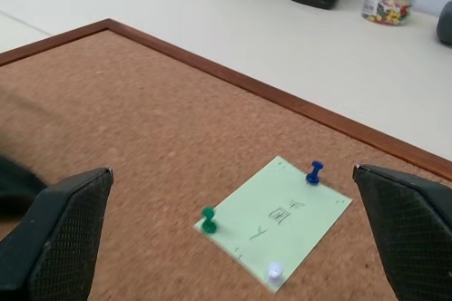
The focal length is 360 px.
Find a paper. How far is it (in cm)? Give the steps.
Position in the image: (278, 216)
Edge pixels: (241, 186), (314, 247)
Size in the image = √((314 - 241)² + (247 - 186)²) = 95 px
True size ≈ 5.1 cm
Depth = focal length · true size / size in the image = 360 · 5.1 / 95 = 19.3 cm
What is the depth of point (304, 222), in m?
0.187
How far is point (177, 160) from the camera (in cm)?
21.8
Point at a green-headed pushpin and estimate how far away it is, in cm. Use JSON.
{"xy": [209, 227], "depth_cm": 17.8}
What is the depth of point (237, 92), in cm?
28.6
